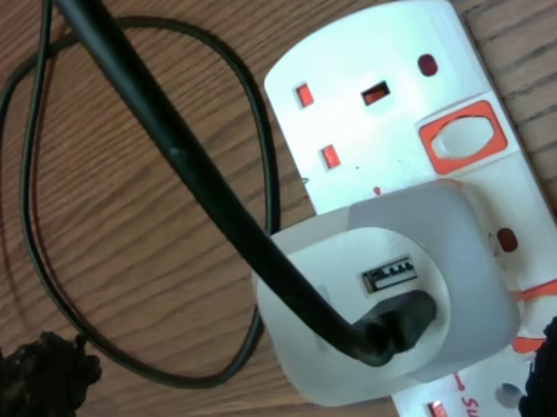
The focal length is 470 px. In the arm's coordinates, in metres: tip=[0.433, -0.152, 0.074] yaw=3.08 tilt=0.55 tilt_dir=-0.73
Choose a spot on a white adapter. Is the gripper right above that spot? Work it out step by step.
White adapter: pixel (402, 243)
Spot straight below the gripper: (350, 323)
Gap right in the picture: about 0.013 m
Gap up in the picture: about 0.022 m
Picture right, in the arm's axes = (cos(yaw), sin(yaw)) = (cos(3.08), sin(3.08)) = (-0.998, 0.062)
Picture up, in the arm's axes = (-sin(yaw), cos(yaw)) = (-0.062, -0.998)
Move = gap right * picture right + gap up * picture up = 0.013 * (-0.998, 0.062) + 0.022 * (-0.062, -0.998) = (-0.014, -0.021) m
New position = tip + move = (0.433, -0.152) + (-0.014, -0.021) = (0.419, -0.173) m
Length of the move = sqrt((-0.014)^2 + (-0.021)^2) = 0.025 m
Lined up (within 0.02 m)? 0.025 >= 0.02, so no
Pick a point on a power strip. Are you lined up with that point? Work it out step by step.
Power strip: pixel (394, 123)
Spot straight below the gripper: (350, 323)
Gap right in the picture: about 0.001 m
Gap up in the picture: about 0.051 m
Picture right, in the arm's axes = (cos(yaw), sin(yaw)) = (cos(3.08), sin(3.08)) = (-0.998, 0.062)
Picture up, in the arm's axes = (-sin(yaw), cos(yaw)) = (-0.062, -0.998)
Move = gap right * picture right + gap up * picture up = 0.001 * (-0.998, 0.062) + 0.051 * (-0.062, -0.998) = (-0.004, -0.051) m
New position = tip + move = (0.433, -0.152) + (-0.004, -0.051) = (0.429, -0.203) m
Length of the move = sqrt((-0.004)^2 + (-0.051)^2) = 0.051 m
Lined up (within 0.02 m)? 0.051 >= 0.02, so no
